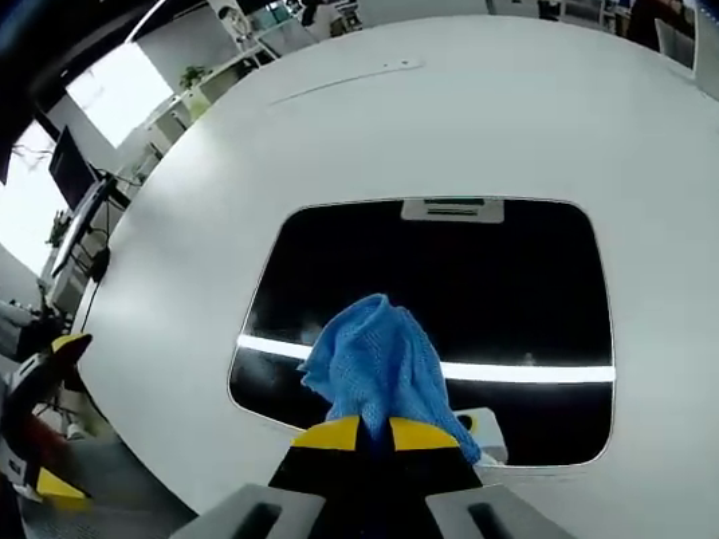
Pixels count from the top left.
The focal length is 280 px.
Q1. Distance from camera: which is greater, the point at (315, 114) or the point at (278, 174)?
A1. point at (315, 114)

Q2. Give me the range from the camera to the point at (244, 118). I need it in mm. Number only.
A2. 502

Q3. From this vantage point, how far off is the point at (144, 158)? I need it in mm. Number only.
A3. 3376

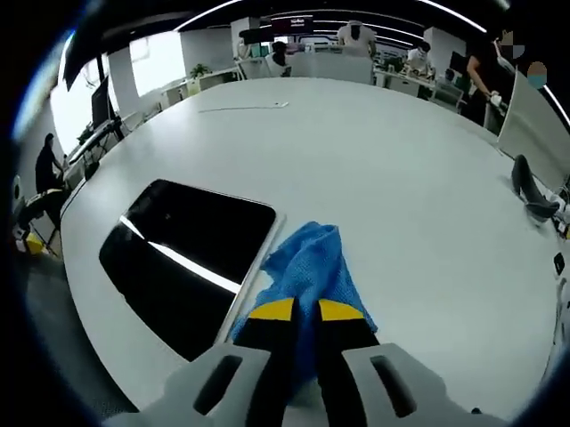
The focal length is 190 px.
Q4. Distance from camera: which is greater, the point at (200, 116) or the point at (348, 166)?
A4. point at (200, 116)

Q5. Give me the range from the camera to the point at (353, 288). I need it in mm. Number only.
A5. 113

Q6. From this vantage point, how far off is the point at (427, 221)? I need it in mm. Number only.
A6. 172

